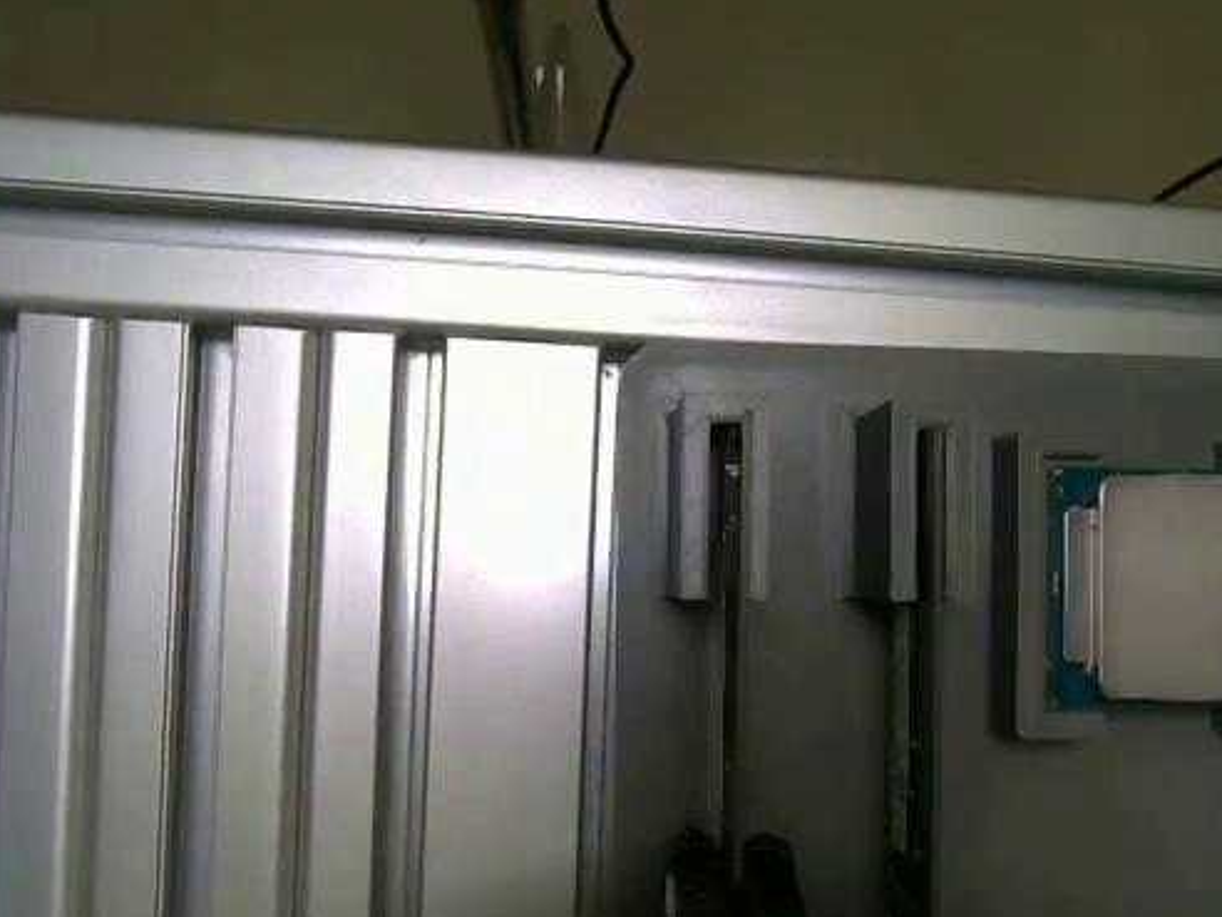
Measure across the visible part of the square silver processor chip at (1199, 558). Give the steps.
Actual size ≈ 4.2 cm
Endpoints: (1199, 473), (1199, 702)
Apparent size = 702 − 473 = 229 px
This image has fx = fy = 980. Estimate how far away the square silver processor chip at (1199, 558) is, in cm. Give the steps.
Distance = focal length × actual size / apparent size = 980 × 4.2 / 229 = 18.0 cm
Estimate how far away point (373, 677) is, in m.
0.189
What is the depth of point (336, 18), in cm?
103.1
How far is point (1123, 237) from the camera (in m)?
0.200
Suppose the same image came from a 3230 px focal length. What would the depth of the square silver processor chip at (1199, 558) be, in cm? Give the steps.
Distance = focal length × actual size / apparent size = 3230 × 4.2 / 229 = 59.2 cm
